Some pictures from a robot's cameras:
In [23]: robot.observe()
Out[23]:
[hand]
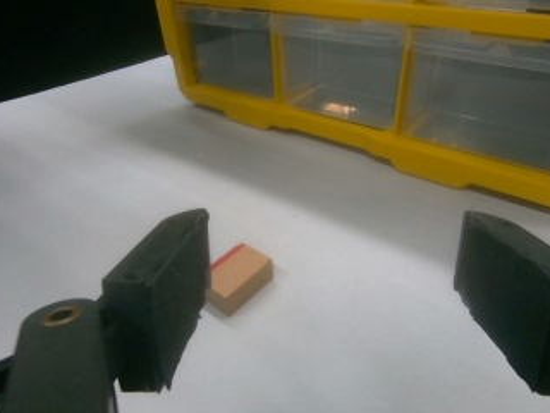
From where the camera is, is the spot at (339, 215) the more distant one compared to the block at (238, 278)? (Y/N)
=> Y
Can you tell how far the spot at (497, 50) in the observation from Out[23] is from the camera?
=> 217 mm
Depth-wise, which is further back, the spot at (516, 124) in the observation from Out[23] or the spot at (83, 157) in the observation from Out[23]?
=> the spot at (83, 157) in the observation from Out[23]
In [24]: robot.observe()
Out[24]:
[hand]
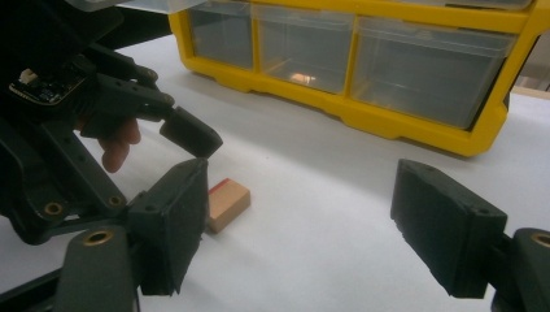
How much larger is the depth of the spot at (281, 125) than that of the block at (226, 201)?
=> 111 mm
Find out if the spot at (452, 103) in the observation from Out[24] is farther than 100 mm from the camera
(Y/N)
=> Y
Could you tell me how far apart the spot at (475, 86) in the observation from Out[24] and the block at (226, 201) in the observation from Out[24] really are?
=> 218 mm
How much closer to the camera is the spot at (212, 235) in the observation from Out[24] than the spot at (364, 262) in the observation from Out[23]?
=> 30 mm
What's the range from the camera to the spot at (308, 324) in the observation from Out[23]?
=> 186 mm
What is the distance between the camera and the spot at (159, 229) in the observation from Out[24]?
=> 67 mm
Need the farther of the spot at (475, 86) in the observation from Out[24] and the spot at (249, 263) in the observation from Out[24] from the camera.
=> the spot at (475, 86) in the observation from Out[24]
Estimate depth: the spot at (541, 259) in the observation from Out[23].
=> 71 mm
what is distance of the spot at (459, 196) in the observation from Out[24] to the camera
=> 72 mm
